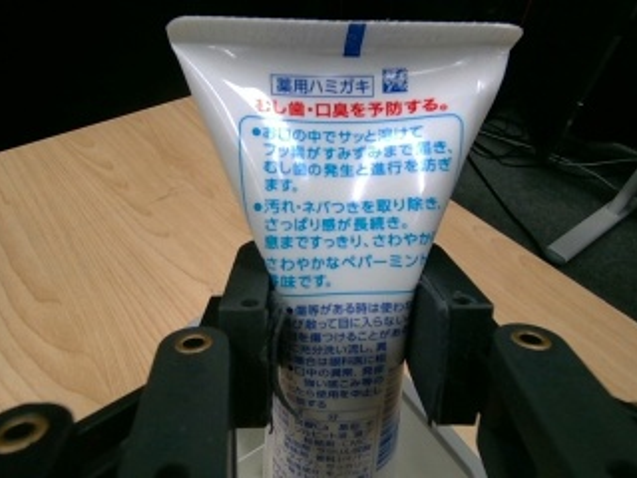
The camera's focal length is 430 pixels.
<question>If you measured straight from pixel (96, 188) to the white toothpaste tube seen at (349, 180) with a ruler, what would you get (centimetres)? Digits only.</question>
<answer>39.3</answer>
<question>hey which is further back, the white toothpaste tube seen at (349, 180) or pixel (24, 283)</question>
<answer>pixel (24, 283)</answer>
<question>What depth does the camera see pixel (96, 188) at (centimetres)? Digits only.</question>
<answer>40.2</answer>
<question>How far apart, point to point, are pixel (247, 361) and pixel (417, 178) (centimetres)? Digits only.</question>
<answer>4.3</answer>
